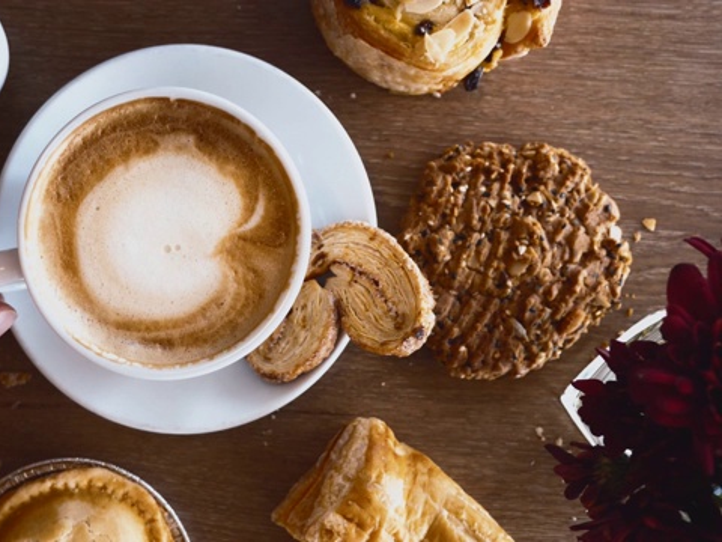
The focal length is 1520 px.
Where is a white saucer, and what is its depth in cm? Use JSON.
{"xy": [319, 181], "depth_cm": 59.7}
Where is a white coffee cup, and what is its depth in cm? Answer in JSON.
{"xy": [151, 235], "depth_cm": 56.3}
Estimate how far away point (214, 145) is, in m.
0.57
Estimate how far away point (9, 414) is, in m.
0.64
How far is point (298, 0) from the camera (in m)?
0.65
